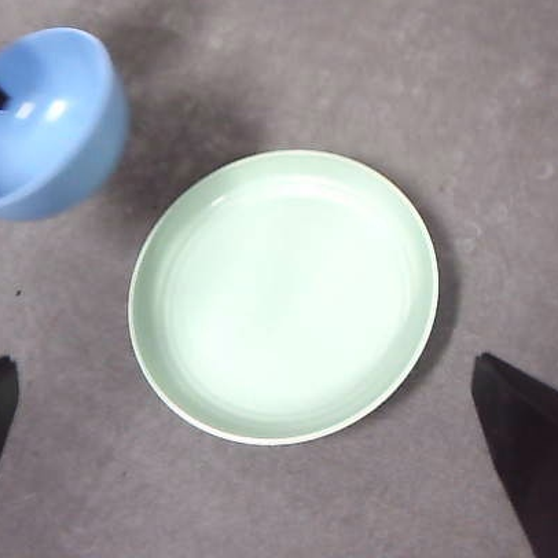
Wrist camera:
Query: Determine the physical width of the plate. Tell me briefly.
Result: Around 0.199m, I'd say.
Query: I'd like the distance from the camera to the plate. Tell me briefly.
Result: 0.414m or so.
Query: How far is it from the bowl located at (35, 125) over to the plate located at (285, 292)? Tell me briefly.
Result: Around 0.209m.
